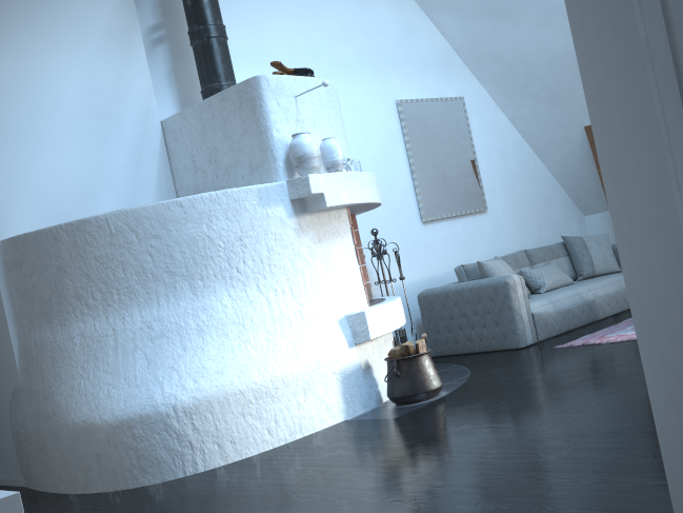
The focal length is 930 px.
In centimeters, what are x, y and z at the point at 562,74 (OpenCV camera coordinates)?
(220, -181, 917)

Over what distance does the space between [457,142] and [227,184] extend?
3.51m

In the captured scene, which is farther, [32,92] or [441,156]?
[441,156]

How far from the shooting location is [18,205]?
244 inches

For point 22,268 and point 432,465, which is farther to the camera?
point 22,268

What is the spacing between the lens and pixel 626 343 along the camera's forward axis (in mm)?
6576

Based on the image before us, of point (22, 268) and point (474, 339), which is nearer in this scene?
point (22, 268)

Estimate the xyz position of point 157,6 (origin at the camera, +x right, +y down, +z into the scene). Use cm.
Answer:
(-142, -193, 734)

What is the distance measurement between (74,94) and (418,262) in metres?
3.59

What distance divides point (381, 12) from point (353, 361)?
4119 mm

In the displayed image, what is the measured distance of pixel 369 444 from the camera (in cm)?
505

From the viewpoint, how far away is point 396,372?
608 centimetres

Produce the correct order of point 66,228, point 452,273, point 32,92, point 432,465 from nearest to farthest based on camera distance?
point 432,465, point 66,228, point 32,92, point 452,273

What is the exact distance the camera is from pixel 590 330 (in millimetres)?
7797

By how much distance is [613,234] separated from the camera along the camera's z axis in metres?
10.4

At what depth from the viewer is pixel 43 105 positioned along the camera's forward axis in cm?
642

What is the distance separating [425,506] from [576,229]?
7.43 meters

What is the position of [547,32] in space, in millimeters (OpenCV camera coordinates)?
(1976, -2147, 8851)

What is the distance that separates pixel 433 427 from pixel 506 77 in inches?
211

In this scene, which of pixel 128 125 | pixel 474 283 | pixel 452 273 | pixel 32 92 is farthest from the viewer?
pixel 452 273

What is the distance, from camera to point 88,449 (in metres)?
5.43

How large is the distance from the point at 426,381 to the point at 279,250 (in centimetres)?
128

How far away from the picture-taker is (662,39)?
5.67 ft
